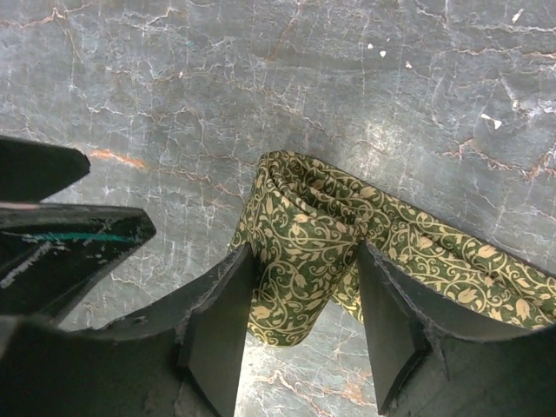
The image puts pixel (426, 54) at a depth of 16.4 cm.
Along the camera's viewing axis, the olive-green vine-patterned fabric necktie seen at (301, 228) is 13.5 cm out.
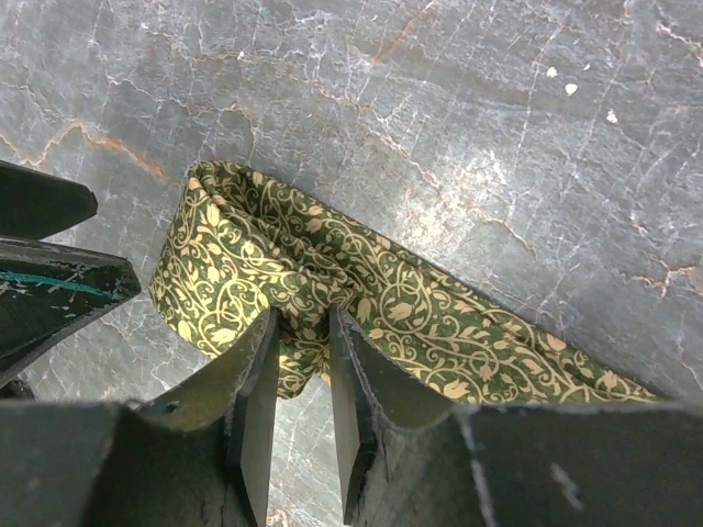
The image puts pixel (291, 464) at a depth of 18.6 cm.
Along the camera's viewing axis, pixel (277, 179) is 18.2 cm out.
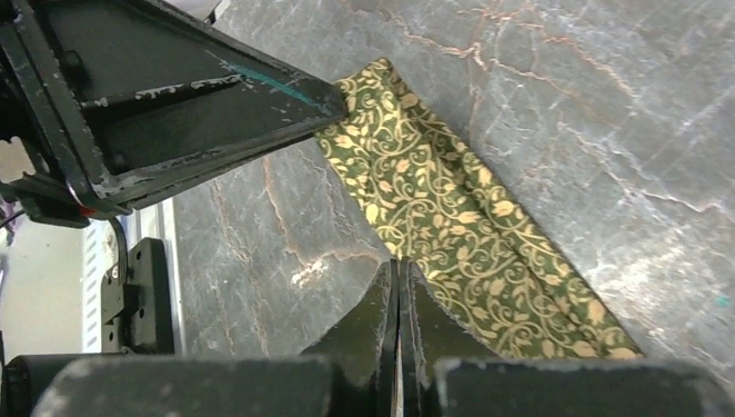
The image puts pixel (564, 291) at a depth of 14.5 cm.
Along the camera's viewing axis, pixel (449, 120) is 19.3 cm out.
